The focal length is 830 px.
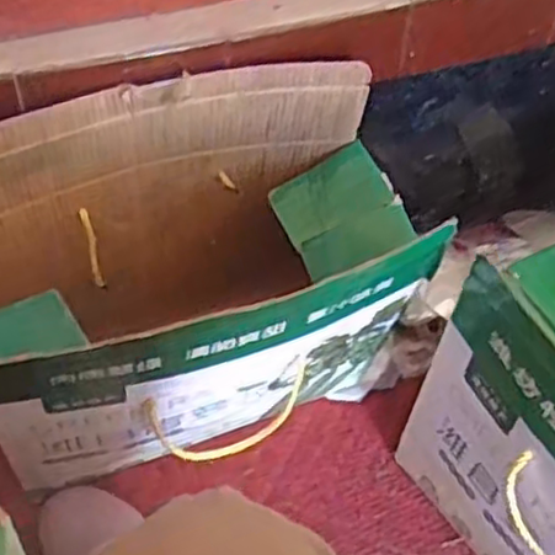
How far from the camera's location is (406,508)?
2.650ft

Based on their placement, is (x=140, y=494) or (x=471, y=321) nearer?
(x=471, y=321)

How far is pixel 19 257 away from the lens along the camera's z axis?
0.676 metres

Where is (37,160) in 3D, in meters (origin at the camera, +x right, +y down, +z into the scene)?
(-0.169, -0.083, 0.593)

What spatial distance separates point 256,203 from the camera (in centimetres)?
73.4

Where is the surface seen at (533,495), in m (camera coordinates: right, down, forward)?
(0.192, 0.163, 0.625)

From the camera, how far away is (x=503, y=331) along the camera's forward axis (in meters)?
0.563

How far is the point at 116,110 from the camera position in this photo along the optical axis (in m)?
0.587

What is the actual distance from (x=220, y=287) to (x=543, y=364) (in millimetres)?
340

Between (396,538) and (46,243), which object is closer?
(46,243)

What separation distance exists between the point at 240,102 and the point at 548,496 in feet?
1.212

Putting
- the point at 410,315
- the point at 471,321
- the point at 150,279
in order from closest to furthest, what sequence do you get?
1. the point at 471,321
2. the point at 150,279
3. the point at 410,315

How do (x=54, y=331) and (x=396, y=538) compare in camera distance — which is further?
(x=396, y=538)

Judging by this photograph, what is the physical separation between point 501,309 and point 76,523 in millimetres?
429

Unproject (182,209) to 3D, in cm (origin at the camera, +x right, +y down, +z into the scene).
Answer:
(-8.3, -5.9, 73.2)

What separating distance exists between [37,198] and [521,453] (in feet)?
1.324

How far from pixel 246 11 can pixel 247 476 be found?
447 millimetres

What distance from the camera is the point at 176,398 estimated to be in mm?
643

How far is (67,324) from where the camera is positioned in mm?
613

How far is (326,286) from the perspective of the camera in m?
0.556

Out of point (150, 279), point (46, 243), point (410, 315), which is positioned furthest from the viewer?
point (410, 315)

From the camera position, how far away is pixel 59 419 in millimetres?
636

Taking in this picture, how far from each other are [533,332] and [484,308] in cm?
4.8
